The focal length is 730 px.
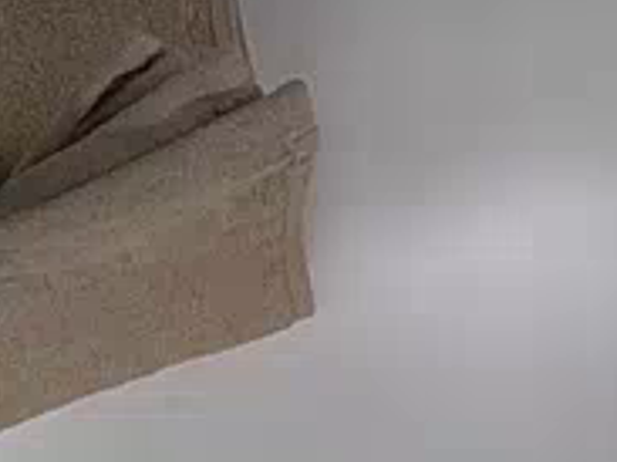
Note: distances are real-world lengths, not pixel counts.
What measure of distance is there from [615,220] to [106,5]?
0.29m

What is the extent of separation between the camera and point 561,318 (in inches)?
17.35

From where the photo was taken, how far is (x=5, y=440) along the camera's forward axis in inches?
13.96

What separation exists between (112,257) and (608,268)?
0.28 meters

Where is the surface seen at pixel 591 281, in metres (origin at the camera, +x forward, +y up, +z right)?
(0.434, -0.029, 0.159)

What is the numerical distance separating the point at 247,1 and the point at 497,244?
0.621ft

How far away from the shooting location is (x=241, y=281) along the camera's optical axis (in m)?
0.34

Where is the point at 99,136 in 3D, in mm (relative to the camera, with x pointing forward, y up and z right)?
(278, 37, -82)

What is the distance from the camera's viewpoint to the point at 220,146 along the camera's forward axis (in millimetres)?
287

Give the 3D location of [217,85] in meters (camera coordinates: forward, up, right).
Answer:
(0.289, 0.058, -0.037)

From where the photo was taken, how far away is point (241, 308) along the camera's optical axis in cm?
35.4

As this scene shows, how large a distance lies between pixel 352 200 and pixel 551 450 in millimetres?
252

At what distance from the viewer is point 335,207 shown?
35.4 cm

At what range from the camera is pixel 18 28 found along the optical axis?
26.3 centimetres

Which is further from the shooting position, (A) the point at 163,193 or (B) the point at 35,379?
(B) the point at 35,379

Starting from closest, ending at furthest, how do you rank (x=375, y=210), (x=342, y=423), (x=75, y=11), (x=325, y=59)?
(x=75, y=11) → (x=325, y=59) → (x=375, y=210) → (x=342, y=423)

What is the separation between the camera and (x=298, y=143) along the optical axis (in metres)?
0.30

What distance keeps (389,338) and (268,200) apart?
13.0cm

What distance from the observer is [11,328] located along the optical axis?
0.31 m

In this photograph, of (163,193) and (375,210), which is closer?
(163,193)

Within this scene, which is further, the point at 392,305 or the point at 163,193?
the point at 392,305

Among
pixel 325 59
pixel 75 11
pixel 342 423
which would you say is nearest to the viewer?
pixel 75 11

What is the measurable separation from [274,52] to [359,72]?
41mm
